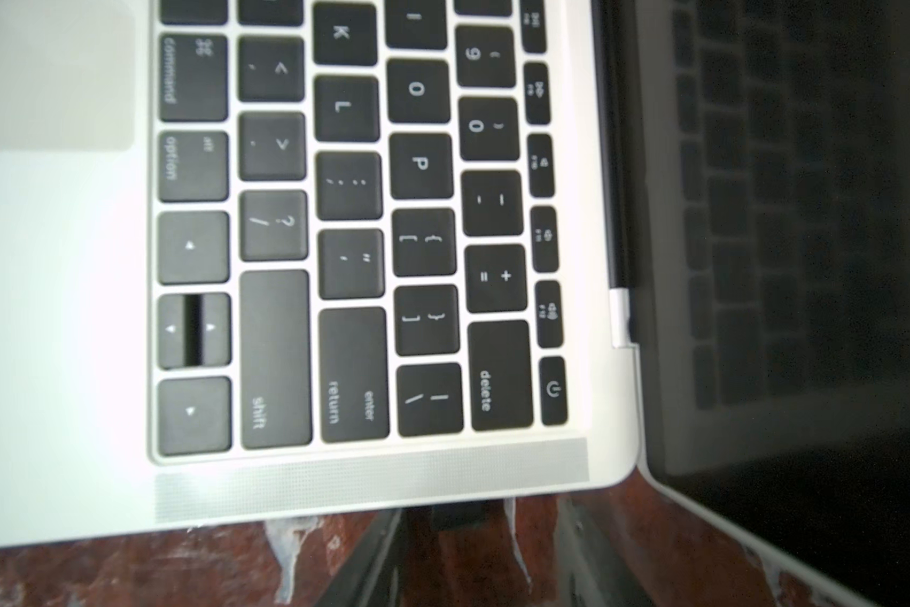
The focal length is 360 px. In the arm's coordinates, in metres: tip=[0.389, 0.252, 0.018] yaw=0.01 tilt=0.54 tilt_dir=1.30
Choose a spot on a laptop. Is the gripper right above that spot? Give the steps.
Laptop: at (391, 252)
Spot straight below the gripper: (480, 512)
Error right in the picture ≈ -0.025 m
Error up in the picture ≈ 0.064 m
Picture right, in the arm's axes = (cos(yaw), sin(yaw)) = (cos(0.01), sin(0.01)) = (1.000, 0.010)
Picture up, in the arm's axes = (-sin(yaw), cos(yaw)) = (-0.010, 1.000)
Move = error right × picture right + error up × picture up = -0.025 × (1.000, 0.010) + 0.064 × (-0.010, 1.000) = (-0.026, 0.064) m
Goal = tip + move = (0.389, 0.252) + (-0.026, 0.064) = (0.363, 0.316) m
Distance to move = √((-0.026)² + 0.064²) = 0.069 m
Lined up (within 0.02 m)? 0.069 ≥ 0.02, so no
